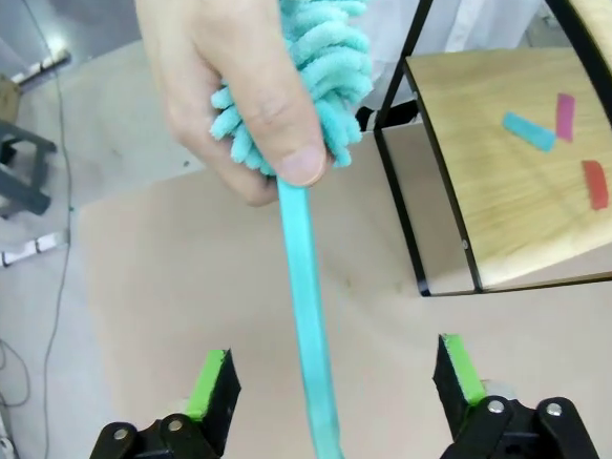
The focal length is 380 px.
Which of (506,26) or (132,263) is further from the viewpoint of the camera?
(506,26)

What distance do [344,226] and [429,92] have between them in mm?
191

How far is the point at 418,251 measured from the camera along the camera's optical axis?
0.426 m

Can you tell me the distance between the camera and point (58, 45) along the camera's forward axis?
62.22 inches

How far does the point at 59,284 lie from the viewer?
4.299 ft

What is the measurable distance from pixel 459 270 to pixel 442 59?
241 mm

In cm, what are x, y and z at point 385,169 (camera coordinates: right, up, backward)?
(9.5, 7.1, -44.3)

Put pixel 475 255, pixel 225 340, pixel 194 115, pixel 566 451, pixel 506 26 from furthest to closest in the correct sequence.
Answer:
pixel 506 26, pixel 225 340, pixel 475 255, pixel 194 115, pixel 566 451

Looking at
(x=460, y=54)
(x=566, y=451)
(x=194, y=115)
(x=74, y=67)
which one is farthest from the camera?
(x=74, y=67)

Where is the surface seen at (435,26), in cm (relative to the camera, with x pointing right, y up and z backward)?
(18.0, 28.6, -46.3)

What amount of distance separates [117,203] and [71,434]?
1336mm

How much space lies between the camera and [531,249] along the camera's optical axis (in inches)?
10.33

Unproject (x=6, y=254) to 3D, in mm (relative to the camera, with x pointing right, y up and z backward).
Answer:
(-1337, -103, -1327)

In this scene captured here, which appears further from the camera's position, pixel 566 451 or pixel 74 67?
pixel 74 67

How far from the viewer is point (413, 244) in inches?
16.75

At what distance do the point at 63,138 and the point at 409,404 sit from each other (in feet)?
5.741

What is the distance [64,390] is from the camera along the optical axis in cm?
121.9

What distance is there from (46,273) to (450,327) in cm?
154.3

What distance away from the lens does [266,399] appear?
15.70 inches

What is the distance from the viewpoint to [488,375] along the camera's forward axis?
0.397 metres

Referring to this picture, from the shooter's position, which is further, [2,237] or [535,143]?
[2,237]

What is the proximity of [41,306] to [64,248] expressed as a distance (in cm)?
26.9

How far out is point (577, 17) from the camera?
4.02 inches
